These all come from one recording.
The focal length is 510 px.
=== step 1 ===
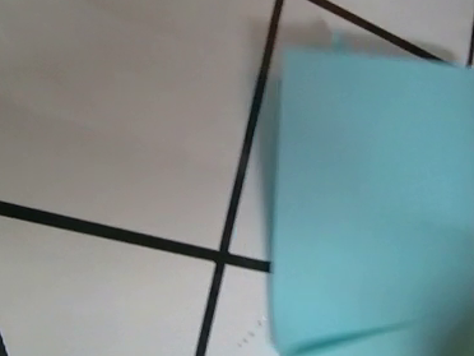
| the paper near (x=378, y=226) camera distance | 7.7 inches |
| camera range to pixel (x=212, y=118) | 6.5 inches |
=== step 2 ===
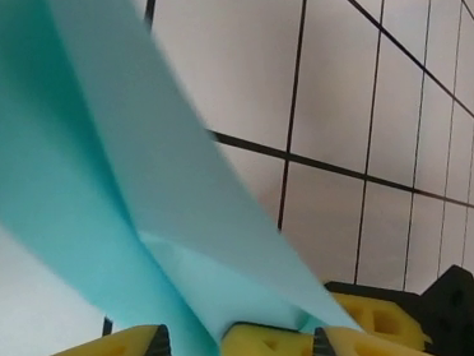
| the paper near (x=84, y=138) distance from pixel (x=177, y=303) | 2.6 inches |
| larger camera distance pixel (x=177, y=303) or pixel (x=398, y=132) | Pixel (x=398, y=132) |
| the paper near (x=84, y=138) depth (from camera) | 5.9 inches |
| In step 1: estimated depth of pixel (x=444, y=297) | 8.3 inches |
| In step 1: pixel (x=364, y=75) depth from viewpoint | 7.7 inches |
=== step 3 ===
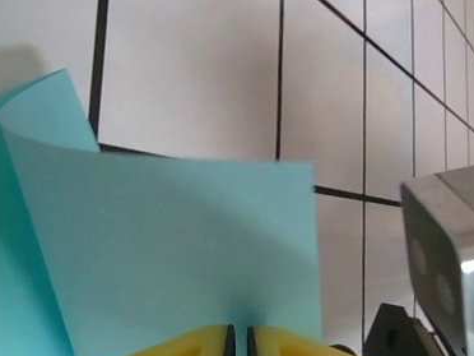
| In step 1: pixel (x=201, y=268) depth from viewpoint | 6.4 inches |
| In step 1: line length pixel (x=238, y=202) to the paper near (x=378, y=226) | 2.4 inches |
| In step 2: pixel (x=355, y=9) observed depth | 11.8 inches |
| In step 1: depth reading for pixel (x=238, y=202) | 6.7 inches |
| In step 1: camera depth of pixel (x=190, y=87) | 6.4 inches |
